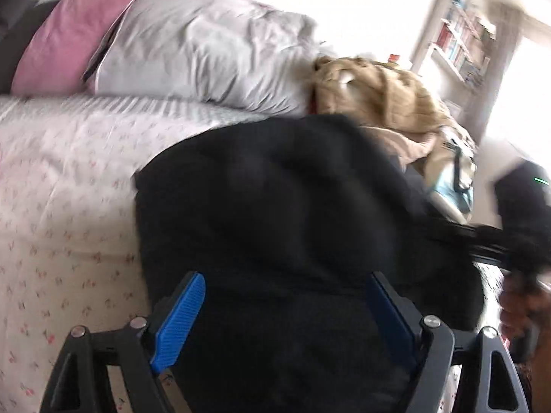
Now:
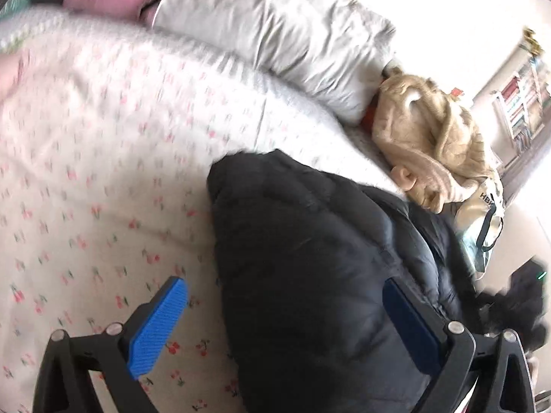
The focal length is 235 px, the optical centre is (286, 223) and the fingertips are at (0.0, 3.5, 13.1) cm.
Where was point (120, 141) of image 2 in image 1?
[101, 199]
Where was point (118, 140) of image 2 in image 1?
[99, 199]
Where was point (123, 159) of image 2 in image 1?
[108, 212]
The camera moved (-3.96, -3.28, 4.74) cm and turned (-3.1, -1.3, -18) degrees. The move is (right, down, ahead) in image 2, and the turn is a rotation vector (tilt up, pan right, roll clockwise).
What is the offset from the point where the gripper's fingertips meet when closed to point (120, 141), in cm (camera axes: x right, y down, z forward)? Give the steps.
In image 1: (101, 199)
Lens distortion: too large to triangulate
Depth ~ 22.1 cm
Right of the camera ~ -20.3 cm
Down from the camera ~ -10.0 cm
Offset = (right, down, depth) - fingertips = (-20.3, -10.0, 22.1) - (0.0, 3.5, 13.1) = (-20.3, -13.5, 9.0) cm
Would the fingertips close on that exact spot? no
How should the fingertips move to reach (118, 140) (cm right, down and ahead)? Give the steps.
In image 1: (99, 199)
Lens distortion: too large to triangulate
Depth ~ 22.0 cm
Right of the camera ~ -20.6 cm
Down from the camera ~ -10.2 cm
Offset = (right, down, depth) - fingertips = (-20.6, -10.2, 22.0) - (0.0, 3.5, 13.1) = (-20.6, -13.7, 8.9) cm
Would the fingertips close on that exact spot? no
